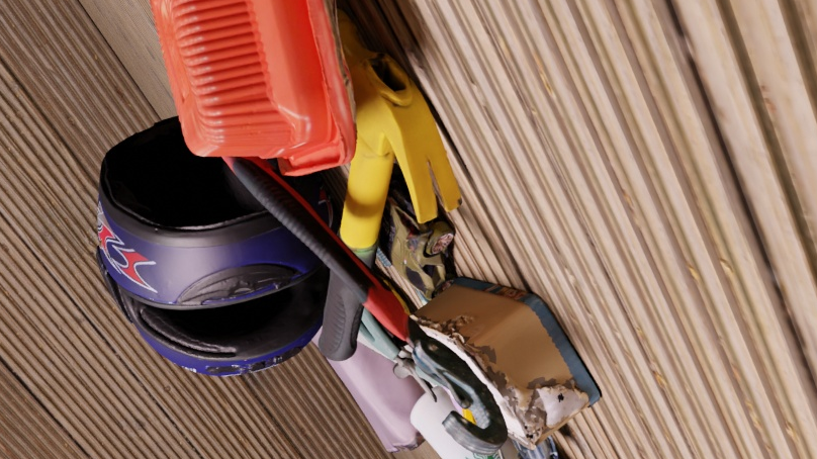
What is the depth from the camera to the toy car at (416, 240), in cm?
68.8
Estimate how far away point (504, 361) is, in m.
0.62
